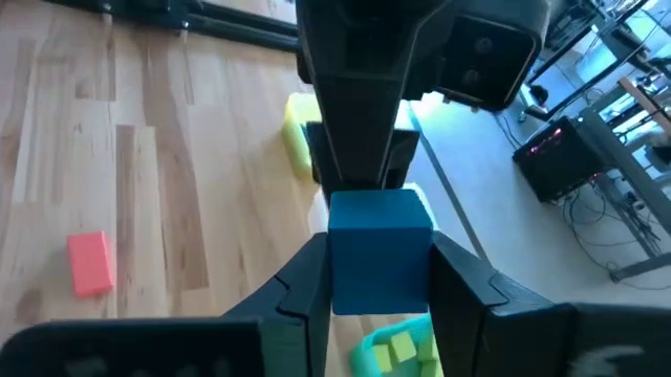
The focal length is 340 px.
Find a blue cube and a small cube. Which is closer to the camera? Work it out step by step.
Blue cube: pixel (381, 226), depth ≈ 9.3 cm
Small cube: pixel (87, 245), depth ≈ 33.5 cm
Compare the depths: 9.3 < 33.5
Answer: blue cube
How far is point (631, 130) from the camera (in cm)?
259.3
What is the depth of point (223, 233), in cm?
42.8
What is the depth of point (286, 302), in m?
0.064
